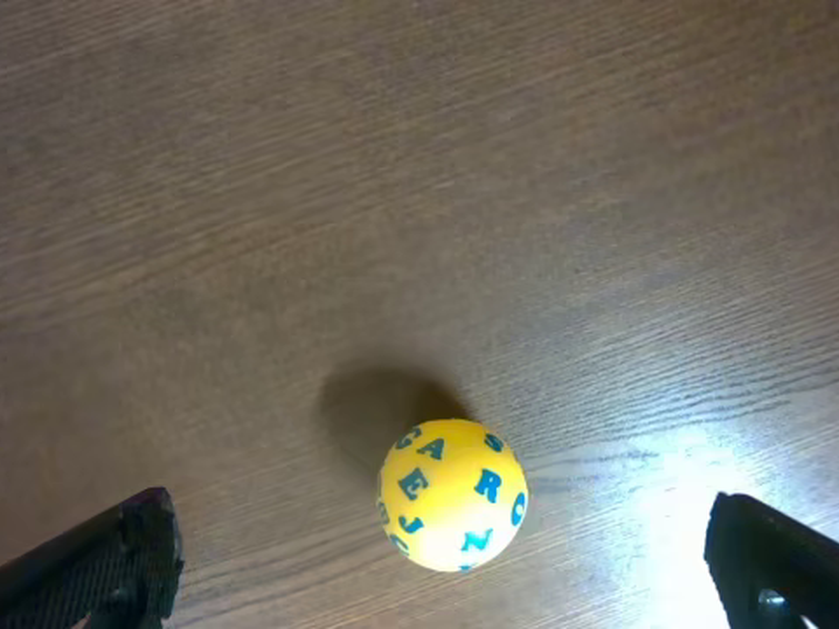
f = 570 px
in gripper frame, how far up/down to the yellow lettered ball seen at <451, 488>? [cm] 8.8 centimeters down
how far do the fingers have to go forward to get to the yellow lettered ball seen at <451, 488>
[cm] 10.6 centimeters
